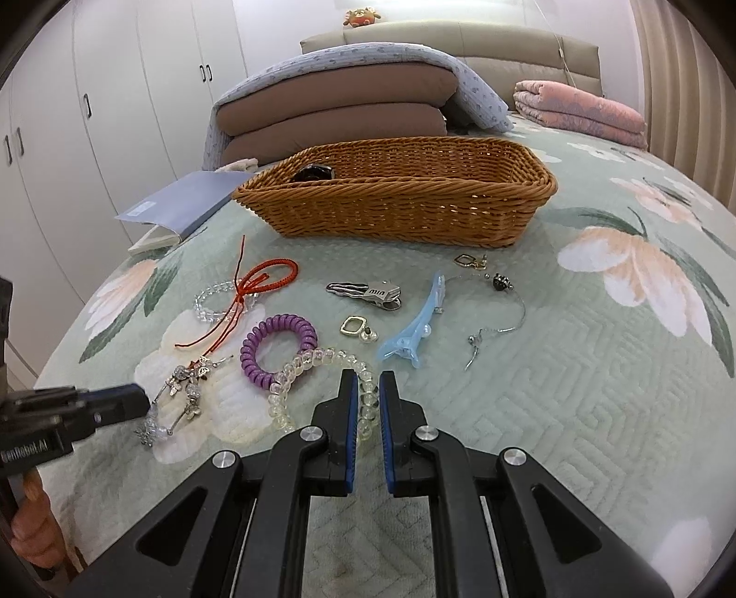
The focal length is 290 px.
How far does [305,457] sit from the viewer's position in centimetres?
6.9

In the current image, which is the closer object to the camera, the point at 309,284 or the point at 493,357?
the point at 493,357

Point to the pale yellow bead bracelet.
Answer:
(295,373)

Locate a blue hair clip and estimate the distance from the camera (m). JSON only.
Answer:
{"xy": [416, 322], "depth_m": 0.154}

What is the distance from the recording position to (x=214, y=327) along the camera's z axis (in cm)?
19.6

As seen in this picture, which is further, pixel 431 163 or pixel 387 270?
pixel 431 163

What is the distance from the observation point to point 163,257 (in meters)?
0.34

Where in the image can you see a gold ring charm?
(353,325)

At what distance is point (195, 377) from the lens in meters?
0.16

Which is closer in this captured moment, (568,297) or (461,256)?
(568,297)

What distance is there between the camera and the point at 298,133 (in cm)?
61.2

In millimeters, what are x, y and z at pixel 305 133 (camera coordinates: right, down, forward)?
(-155, -411, 611)

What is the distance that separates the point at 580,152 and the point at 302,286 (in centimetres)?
74.9

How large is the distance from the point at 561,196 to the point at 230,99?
0.78 metres

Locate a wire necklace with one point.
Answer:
[504,303]

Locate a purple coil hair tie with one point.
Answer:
(279, 340)

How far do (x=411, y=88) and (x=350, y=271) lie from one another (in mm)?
585

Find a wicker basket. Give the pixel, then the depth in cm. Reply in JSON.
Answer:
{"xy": [406, 201], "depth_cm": 19.7}

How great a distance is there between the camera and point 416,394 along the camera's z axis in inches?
5.24

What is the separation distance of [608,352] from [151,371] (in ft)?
1.04

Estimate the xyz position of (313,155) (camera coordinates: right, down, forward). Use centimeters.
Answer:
(-7.5, -20.0, 35.7)

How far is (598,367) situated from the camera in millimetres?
119

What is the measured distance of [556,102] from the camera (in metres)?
0.77
